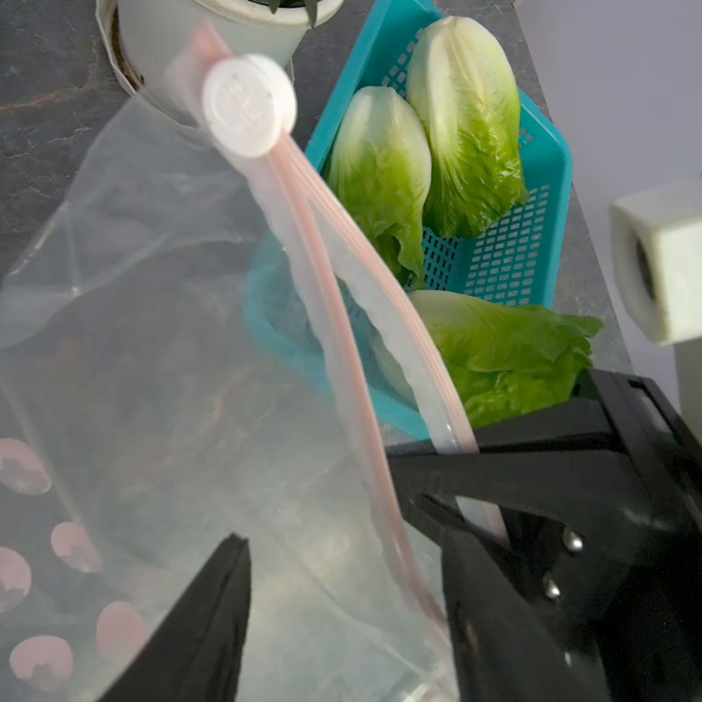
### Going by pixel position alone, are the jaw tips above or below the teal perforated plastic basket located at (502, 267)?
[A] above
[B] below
[B]

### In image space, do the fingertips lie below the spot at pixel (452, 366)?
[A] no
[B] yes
[B]

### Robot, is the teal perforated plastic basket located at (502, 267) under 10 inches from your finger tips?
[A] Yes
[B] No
[B]

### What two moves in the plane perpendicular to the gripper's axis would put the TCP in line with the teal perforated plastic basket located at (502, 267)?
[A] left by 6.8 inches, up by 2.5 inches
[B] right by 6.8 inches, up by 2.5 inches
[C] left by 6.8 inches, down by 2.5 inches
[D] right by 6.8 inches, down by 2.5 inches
[D]

